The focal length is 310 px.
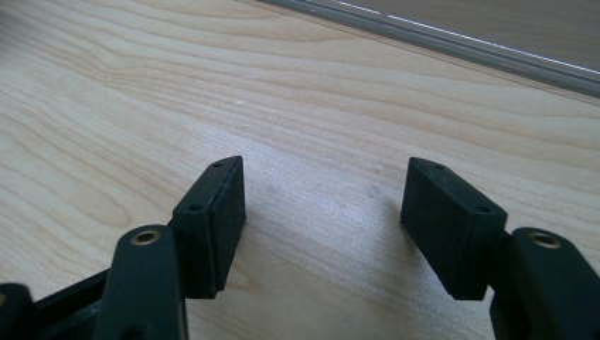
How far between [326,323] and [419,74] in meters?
0.12

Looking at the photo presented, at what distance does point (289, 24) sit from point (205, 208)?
12.7 cm

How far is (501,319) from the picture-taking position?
6.4 centimetres

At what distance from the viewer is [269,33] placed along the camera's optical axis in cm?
15.7

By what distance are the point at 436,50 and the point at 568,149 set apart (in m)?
0.07

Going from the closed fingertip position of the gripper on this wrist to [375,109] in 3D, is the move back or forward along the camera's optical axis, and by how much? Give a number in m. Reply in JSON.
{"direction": "forward", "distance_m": 0.021}

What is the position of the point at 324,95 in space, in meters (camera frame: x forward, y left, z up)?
(0.137, -0.011, 0.033)

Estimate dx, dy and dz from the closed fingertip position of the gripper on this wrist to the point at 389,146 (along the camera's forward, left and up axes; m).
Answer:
(0.012, -0.028, 0.016)

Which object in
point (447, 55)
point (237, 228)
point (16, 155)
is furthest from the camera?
point (447, 55)

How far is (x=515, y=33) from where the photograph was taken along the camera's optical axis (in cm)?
15.8

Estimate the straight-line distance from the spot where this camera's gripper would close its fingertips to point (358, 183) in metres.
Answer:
0.01

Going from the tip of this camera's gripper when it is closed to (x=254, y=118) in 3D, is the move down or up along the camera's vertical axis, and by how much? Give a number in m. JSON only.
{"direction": "up", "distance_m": 0.028}

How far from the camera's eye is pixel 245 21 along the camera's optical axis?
6.34 inches

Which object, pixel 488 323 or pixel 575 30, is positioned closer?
pixel 488 323

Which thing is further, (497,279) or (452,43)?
(452,43)

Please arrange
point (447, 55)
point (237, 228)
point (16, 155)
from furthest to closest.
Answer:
point (447, 55) > point (16, 155) > point (237, 228)

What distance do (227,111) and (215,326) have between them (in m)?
0.08

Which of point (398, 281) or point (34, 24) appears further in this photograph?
point (34, 24)

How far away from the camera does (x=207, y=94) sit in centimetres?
13.7

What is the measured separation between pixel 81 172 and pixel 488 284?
13.7 cm

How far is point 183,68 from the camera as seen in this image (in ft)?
0.47

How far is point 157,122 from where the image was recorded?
5.09 inches

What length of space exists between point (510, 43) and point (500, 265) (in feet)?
0.45

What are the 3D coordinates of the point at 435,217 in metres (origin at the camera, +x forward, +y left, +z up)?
(0.078, -0.035, -0.012)

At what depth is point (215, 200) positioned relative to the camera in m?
0.07

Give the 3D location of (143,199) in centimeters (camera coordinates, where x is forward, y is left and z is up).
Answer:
(11.2, 5.7, -1.1)

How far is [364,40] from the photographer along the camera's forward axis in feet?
0.51
